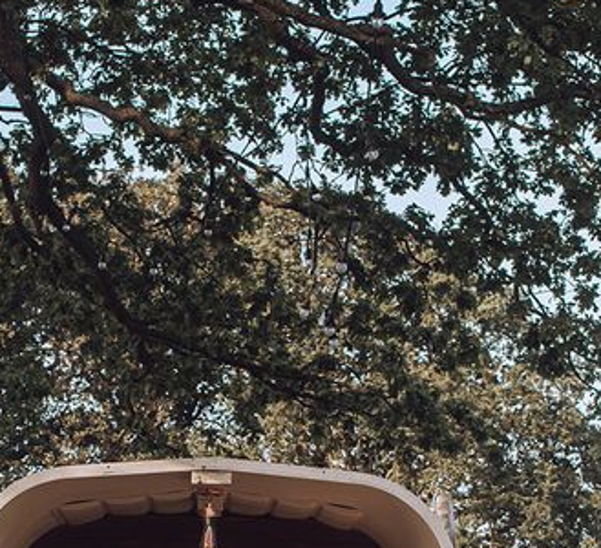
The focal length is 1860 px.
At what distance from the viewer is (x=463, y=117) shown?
13.0 metres

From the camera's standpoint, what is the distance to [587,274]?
13288mm

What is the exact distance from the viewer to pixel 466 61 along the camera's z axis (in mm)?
11480

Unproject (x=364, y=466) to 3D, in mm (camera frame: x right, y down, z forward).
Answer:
(580, 1745, 16773)

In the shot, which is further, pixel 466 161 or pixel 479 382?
pixel 479 382

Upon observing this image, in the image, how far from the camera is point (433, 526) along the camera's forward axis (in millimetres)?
8078

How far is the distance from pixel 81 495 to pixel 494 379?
22.7 m

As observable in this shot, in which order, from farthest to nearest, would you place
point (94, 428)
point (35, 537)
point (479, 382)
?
1. point (479, 382)
2. point (94, 428)
3. point (35, 537)

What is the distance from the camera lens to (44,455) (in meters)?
21.4

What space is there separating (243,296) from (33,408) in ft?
11.2

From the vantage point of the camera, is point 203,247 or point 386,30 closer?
point 386,30

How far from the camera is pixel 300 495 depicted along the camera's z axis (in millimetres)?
8709

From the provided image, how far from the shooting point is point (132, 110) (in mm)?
13569

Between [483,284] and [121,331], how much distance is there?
3.09m

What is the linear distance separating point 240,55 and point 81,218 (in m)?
2.04

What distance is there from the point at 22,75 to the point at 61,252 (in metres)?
2.72

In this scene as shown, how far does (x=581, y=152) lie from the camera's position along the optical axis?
466 inches

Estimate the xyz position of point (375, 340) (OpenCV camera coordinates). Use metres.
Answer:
(0.61, 0.54, 15.05)

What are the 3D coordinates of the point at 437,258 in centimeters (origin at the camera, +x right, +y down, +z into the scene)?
(100, -11, 1365)

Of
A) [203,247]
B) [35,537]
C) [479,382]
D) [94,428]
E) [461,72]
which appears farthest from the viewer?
[479,382]

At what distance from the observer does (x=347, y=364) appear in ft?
48.8

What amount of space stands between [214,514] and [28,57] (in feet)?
18.8

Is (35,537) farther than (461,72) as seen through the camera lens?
No
